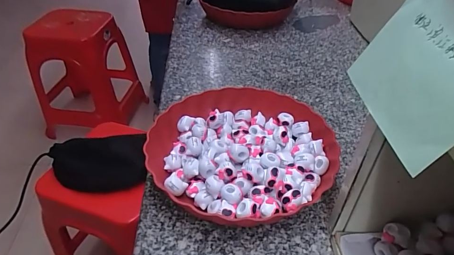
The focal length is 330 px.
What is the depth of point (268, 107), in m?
0.411
